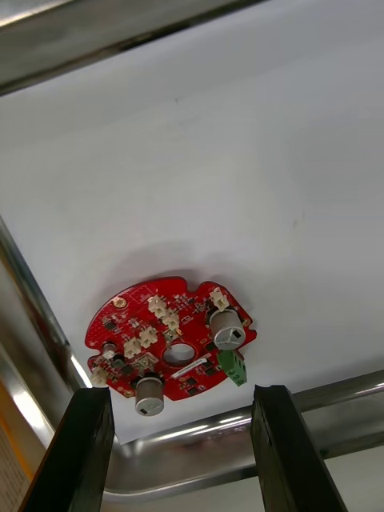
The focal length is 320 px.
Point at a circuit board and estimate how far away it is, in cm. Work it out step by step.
Location: (134, 333)
Edge pixels: (88, 365), (246, 312)
Size in the image = √((246 - 88)² + (365 - 312)²) = 167 px
True size ≈ 9.2 cm
Depth = focal length × true size / size in the image = 320 × 9.2 / 167 = 17.6 cm
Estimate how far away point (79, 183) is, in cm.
15.1
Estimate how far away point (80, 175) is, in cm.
15.0
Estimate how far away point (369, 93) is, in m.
0.143
